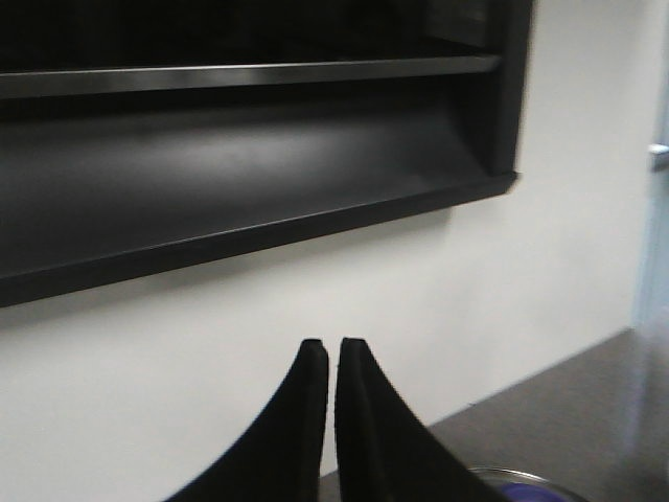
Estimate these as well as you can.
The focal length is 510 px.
Which has more distance from the camera: pixel <238, 110> or pixel <32, 225>?
pixel <238, 110>
Where along the depth axis is pixel <587, 203>, counting from the camera in centimetres? Digits only.
68.4
For this image, determine the depth of pixel <554, 106>. I need it in centimetres. Digits only.
59.3
Along the viewing direction, how far away is pixel <462, 65> in centimetres? Digits only.
41.7
